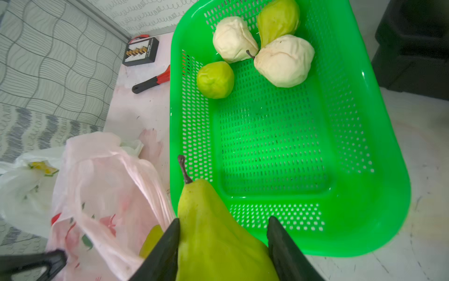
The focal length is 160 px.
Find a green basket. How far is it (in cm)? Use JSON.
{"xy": [295, 152], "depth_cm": 25.7}
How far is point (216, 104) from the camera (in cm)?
33.7
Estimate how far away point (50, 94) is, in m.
0.465
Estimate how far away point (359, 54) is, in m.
0.161
